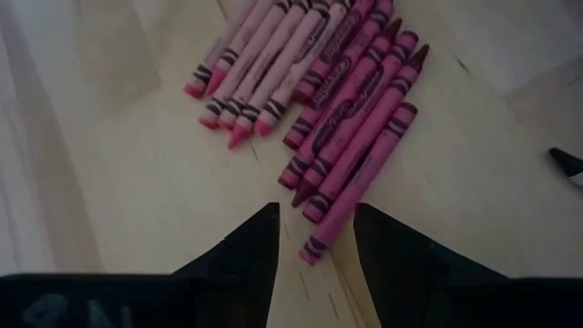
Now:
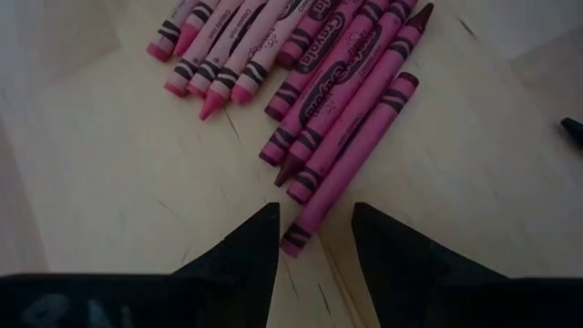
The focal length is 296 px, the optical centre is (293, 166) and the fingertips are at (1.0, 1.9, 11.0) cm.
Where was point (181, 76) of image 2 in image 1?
[212, 112]
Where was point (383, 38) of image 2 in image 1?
[385, 78]
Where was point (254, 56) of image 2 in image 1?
[273, 95]
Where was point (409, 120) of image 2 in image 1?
[410, 146]
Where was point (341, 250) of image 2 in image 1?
[349, 264]
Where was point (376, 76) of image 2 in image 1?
[379, 111]
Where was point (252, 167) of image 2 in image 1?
[272, 190]
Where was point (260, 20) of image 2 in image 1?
[278, 63]
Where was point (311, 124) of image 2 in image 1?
[323, 154]
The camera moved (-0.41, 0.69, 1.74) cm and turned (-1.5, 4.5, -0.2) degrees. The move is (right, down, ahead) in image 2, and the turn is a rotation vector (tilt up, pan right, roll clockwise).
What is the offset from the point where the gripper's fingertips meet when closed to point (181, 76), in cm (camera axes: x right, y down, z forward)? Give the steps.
In image 1: (212, 112)
Lens distortion: small
With the camera's turn undone = (212, 112) rotated by (1.5, -4.5, 0.2) degrees = (186, 102)
Disparity in y = 102 - 76 = 26 px
Pixels from centre = 102 - 166 = -64 px
Depth = (focal length · move down - pixels from centre · move ahead) / disparity = (296 · 0.69 - (-64) · 1.74) / 26 = (204.24 - (-111.36)) / 26 = 315.6 / 26 = 12.1 cm
Right of the camera = (x - centre x) · depth / focal length = (181 - 293) · 12.1 / 296 = -4.6 cm
Down from the camera = (y - centre y) · depth / focal length = (76 - 166) · 12.1 / 296 = -3.7 cm
Offset = (right, down, depth) - fingertips = (-4.6, -3.7, 12.1) - (1.0, 1.9, 11.0) = (-5.6, -5.6, 1.1) cm
Would the fingertips close on that exact spot? no
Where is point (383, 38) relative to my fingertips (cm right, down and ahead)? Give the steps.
In image 1: (385, 78)
Lens distortion: small
With the camera's turn undone = (385, 78) rotated by (1.5, -4.5, 0.2) degrees = (361, 72)
Disparity in y = 72 - 38 = 34 px
Pixels from centre = 72 - 166 = -94 px
Depth = (focal length · move down - pixels from centre · move ahead) / disparity = (296 · 0.69 - (-94) · 1.74) / 34 = (204.24 - (-163.56)) / 34 = 367.8 / 34 = 10.8 cm
Right of the camera = (x - centre x) · depth / focal length = (383 - 293) · 10.8 / 296 = 3.3 cm
Down from the camera = (y - centre y) · depth / focal length = (38 - 166) · 10.8 / 296 = -4.7 cm
Offset = (right, down, depth) - fingertips = (3.3, -4.7, 10.8) - (1.0, 1.9, 11.0) = (2.3, -6.6, -0.2) cm
Would the fingertips close on that exact spot? no
